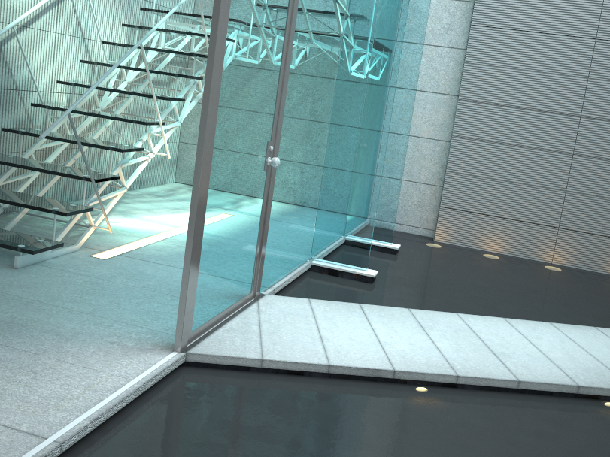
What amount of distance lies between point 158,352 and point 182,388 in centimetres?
21

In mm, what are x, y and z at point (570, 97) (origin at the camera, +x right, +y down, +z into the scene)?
(2156, -1064, 5292)

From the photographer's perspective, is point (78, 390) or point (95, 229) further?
point (95, 229)

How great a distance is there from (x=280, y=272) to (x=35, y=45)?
2.27m

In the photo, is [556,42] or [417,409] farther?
[556,42]

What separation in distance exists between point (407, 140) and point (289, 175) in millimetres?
1674

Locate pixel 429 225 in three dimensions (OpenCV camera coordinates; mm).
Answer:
(1123, -24, 5961)

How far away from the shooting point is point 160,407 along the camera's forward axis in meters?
2.31

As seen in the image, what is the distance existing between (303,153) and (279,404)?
166 centimetres

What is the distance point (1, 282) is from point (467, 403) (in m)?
2.14

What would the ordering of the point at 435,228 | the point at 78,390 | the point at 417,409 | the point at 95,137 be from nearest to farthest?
the point at 78,390 → the point at 417,409 → the point at 95,137 → the point at 435,228

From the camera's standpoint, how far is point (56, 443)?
191cm

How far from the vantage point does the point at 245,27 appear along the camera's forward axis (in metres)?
2.63

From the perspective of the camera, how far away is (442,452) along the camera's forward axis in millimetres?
2261

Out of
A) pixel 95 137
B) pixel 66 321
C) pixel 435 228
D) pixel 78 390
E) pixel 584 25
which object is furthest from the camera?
pixel 435 228

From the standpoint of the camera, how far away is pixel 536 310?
410cm

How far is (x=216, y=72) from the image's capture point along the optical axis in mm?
2433

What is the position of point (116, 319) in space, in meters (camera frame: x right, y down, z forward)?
(-0.79, 0.38, 2.88)

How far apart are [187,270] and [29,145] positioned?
98.7 inches

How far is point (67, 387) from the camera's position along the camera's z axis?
2240 mm

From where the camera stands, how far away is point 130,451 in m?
2.03

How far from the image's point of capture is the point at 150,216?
4938 mm

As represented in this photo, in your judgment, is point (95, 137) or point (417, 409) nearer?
point (417, 409)
